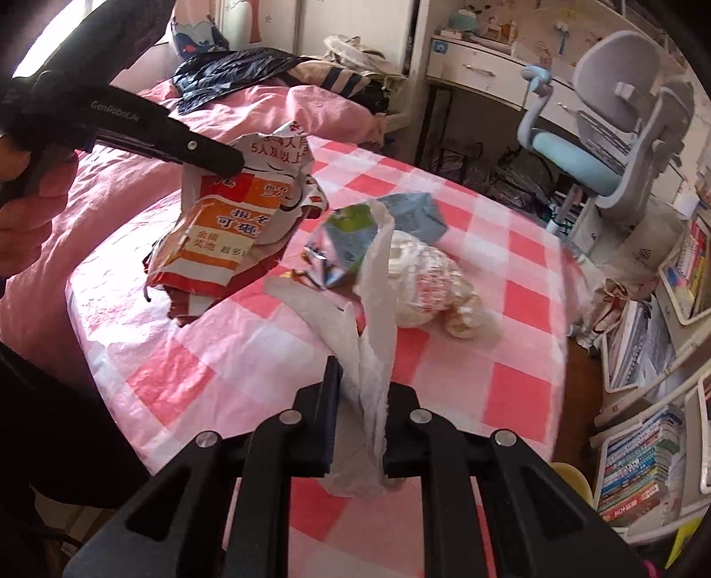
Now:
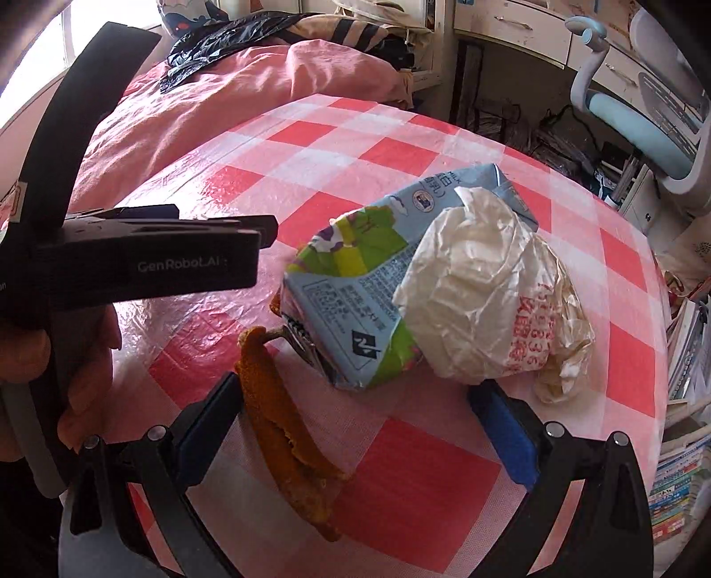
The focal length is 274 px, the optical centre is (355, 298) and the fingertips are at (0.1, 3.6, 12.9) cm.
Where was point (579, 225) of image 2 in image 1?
[492, 228]
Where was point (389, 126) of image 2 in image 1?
[365, 166]
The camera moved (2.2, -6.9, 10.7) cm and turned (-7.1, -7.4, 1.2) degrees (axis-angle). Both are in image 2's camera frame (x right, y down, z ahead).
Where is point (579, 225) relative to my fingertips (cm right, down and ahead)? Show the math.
In image 1: (492, 228)
Lens distortion: too large to triangulate
Depth by eye ≈ 16.8 cm
Right of the camera ≈ 19.0 cm
Down from the camera ≈ -6.2 cm
From the fingertips = (right, down, depth) - fingertips = (19.0, -6.2, 16.8) - (0.1, 3.6, 12.9) = (18.9, -9.8, 3.9) cm
Would closing now pinch that exact spot? no
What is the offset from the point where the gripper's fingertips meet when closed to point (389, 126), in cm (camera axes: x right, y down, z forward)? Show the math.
In image 1: (365, 166)
Lens distortion: too large to triangulate
Depth by eye ≈ 25.0 cm
Right of the camera ≈ 3.7 cm
Down from the camera ≈ -18.4 cm
From the fingertips = (right, down, depth) - fingertips = (3.7, -18.4, 25.0) - (0.1, 3.6, 12.9) = (3.6, -22.0, 12.1) cm
Would closing now pinch that exact spot? no
